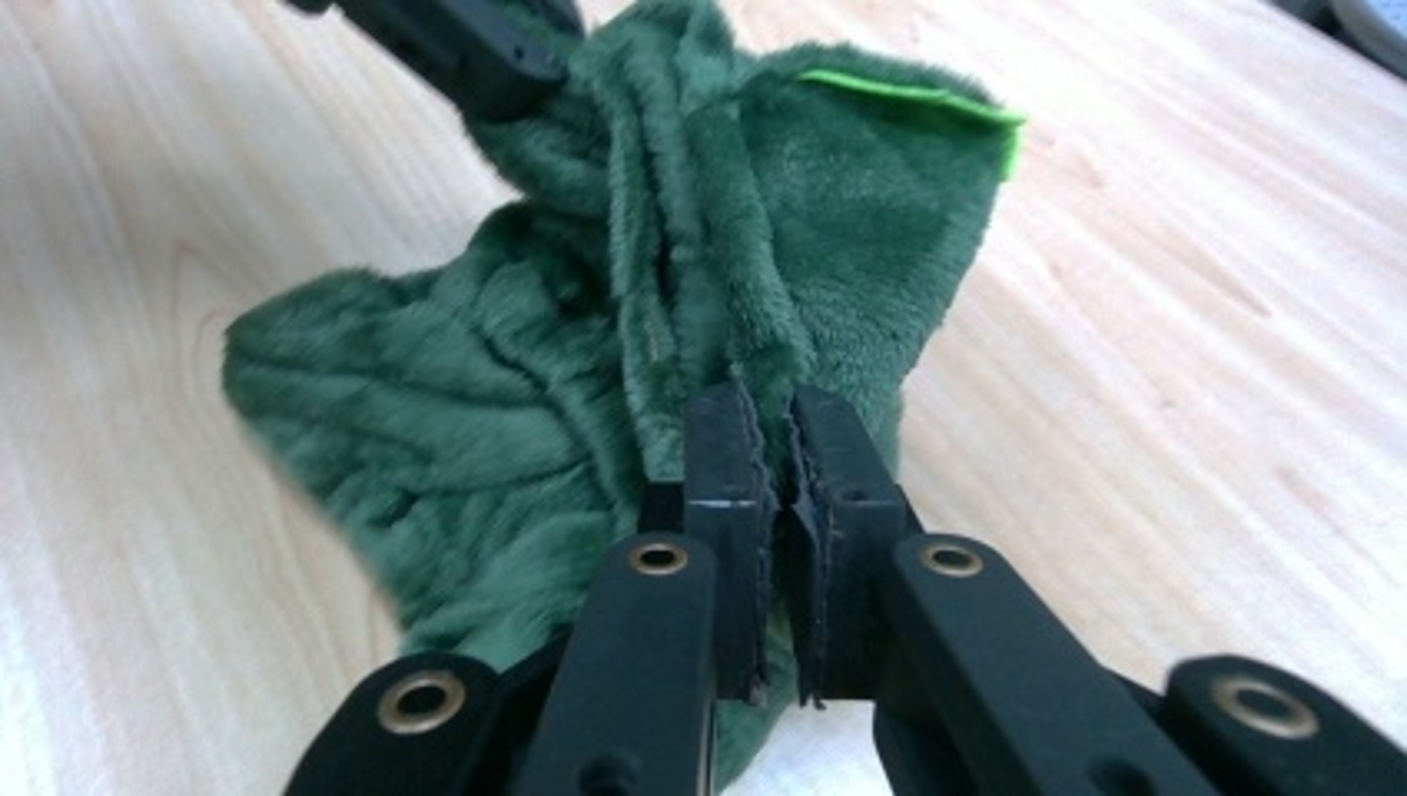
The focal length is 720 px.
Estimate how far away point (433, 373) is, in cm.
17.2
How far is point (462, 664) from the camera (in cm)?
6.0
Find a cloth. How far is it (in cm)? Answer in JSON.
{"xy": [735, 240], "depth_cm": 10.3}
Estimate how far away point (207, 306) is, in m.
0.203
